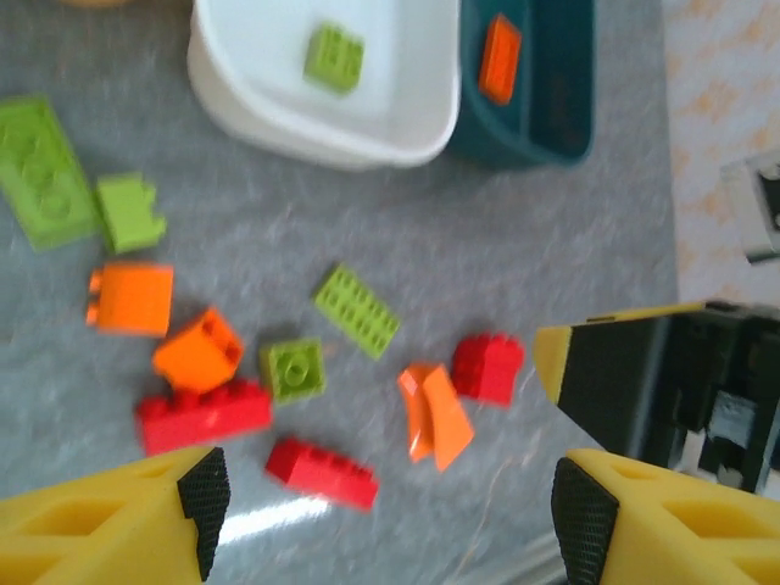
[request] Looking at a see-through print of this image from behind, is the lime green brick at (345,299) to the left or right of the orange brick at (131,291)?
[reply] Left
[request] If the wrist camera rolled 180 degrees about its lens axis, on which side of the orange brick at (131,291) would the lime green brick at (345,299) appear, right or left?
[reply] Left
